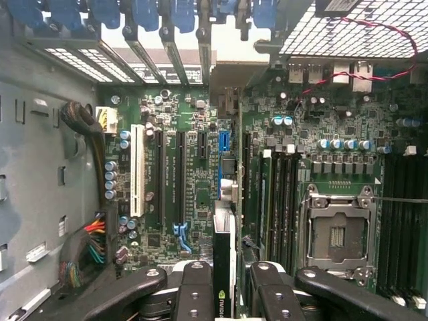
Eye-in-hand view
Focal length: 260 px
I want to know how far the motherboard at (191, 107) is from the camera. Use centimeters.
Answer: The motherboard at (191, 107) sits about 25.4 cm away.
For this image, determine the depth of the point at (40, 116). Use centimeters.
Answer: I'd estimate 17.1 cm.
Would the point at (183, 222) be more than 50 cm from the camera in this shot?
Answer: No.
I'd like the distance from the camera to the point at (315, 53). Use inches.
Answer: The camera is 8.3 in from the point at (315, 53).
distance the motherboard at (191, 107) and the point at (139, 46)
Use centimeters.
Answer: approx 10.4 cm
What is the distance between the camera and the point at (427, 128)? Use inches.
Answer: About 10.0 in from the camera.
